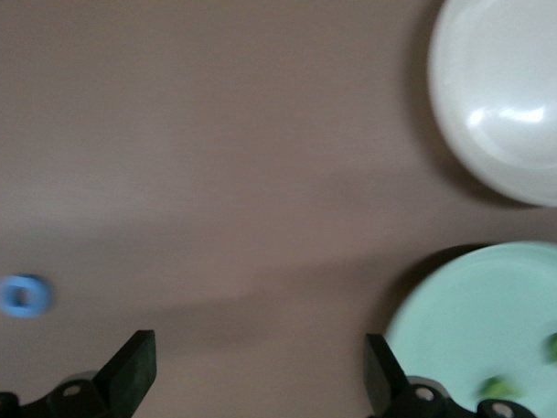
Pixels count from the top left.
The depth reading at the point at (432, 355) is 278 millimetres.
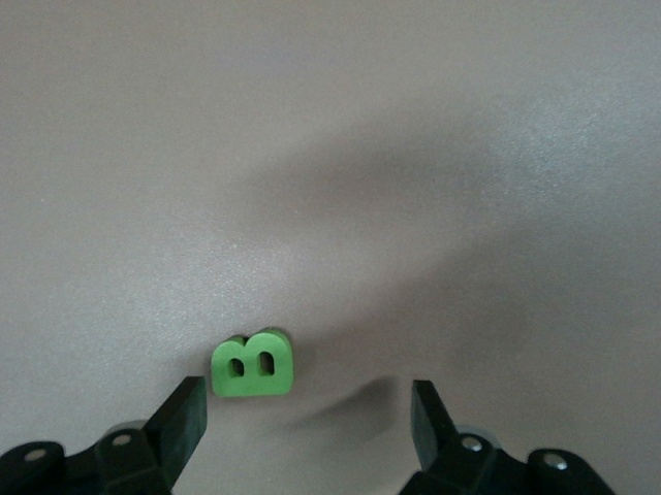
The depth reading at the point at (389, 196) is 164 millimetres.
